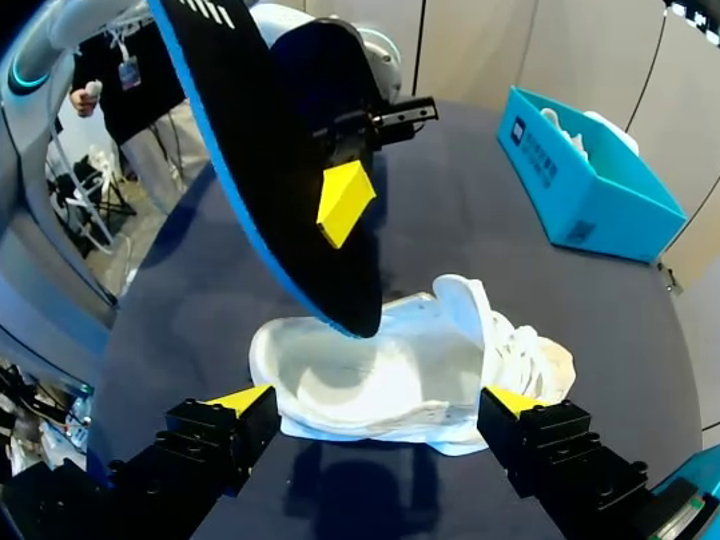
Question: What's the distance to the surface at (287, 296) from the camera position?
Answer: About 31.4 centimeters from the camera.

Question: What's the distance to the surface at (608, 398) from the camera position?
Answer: About 21.6 centimeters from the camera.

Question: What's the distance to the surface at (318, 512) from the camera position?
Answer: About 17.8 centimeters from the camera.

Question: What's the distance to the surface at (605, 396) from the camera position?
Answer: About 21.9 centimeters from the camera.

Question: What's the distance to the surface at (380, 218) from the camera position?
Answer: About 38.8 centimeters from the camera.

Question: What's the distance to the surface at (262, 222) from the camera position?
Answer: About 8.8 centimeters from the camera.

